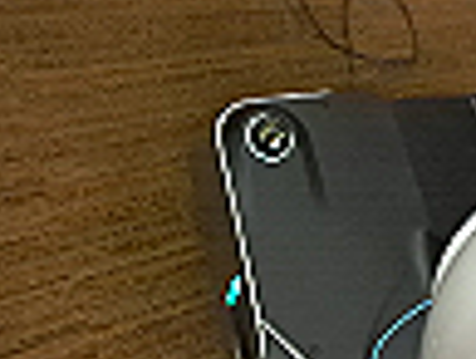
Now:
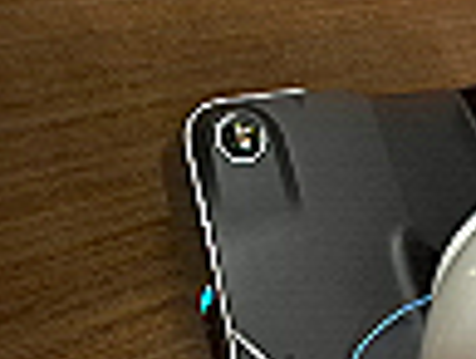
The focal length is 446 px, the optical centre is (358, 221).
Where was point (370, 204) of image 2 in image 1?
[390, 202]
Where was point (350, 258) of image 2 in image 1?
[372, 253]
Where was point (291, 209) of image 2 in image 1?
[316, 203]
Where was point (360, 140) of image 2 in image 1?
[381, 140]
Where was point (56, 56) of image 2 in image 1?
[81, 54]
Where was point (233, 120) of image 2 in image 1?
[262, 121]
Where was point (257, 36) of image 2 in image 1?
[274, 38]
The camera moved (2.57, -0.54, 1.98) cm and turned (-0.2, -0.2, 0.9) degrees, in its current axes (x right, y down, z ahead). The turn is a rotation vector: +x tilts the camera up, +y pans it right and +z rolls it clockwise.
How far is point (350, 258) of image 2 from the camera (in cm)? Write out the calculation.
Match in image 1: (372, 253)
Lens distortion: small
With the camera's turn undone = (372, 253) rotated by (0.2, 0.2, -0.9) degrees = (374, 251)
Shift in x = 374 - 350 = 24 px
Pixels from centre = 374 - 358 = 16 px
Depth = (focal length · move right - pixels from centre · move ahead) / shift = (446 · 2.57 - 16 · 1.98) / 24 = (1146.22 - 31.68) / 24 = 1114.54 / 24 = 46.4 cm
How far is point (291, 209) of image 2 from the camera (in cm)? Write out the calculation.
Match in image 1: (316, 203)
Lens distortion: small
With the camera's turn undone = (316, 203) rotated by (0.2, 0.2, -0.9) degrees = (317, 202)
Shift in x = 317 - 291 = 26 px
Pixels from centre = 317 - 358 = -41 px
Depth = (focal length · move right - pixels from centre · move ahead) / shift = (446 · 2.57 - (-41) · 1.98) / 26 = (1146.22 - (-81.18)) / 26 = 1227.4 / 26 = 47.2 cm
